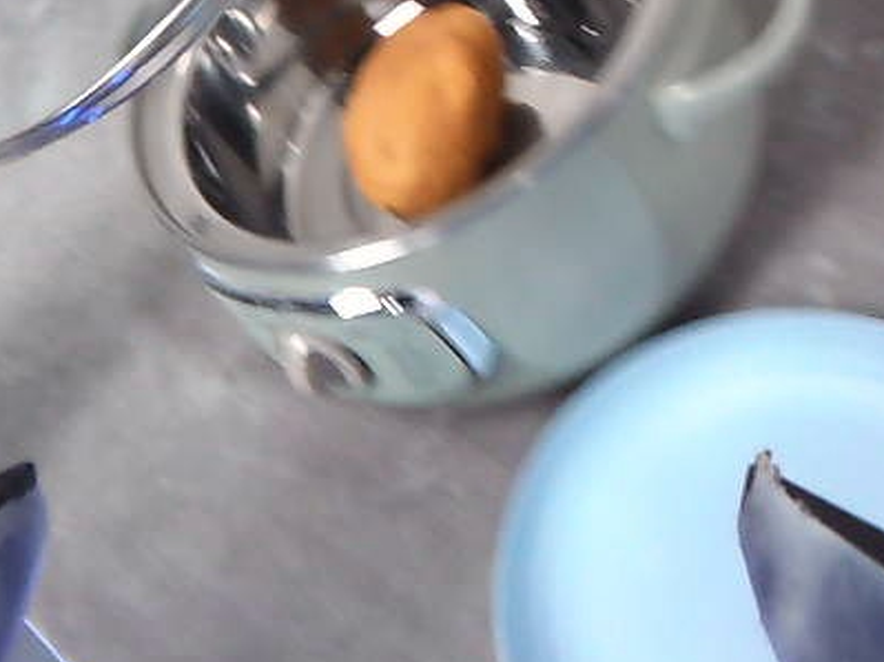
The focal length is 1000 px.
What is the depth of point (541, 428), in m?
0.418
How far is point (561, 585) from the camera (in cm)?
37.5
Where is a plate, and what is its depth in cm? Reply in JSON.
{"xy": [714, 545], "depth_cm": 36.0}
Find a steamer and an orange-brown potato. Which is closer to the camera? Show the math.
Steamer: pixel (557, 249), depth ≈ 33.5 cm
Orange-brown potato: pixel (424, 107), depth ≈ 39.5 cm
Depths: 33.5 < 39.5
Closer to the camera: steamer
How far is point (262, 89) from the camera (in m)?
0.469
